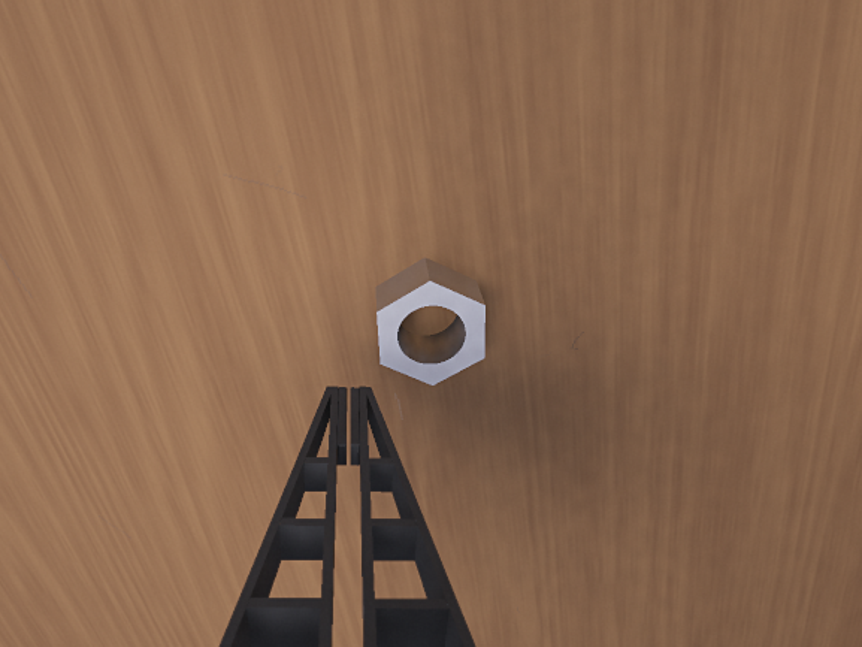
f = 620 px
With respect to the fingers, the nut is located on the right.
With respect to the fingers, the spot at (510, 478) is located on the right.
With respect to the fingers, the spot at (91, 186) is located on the left.
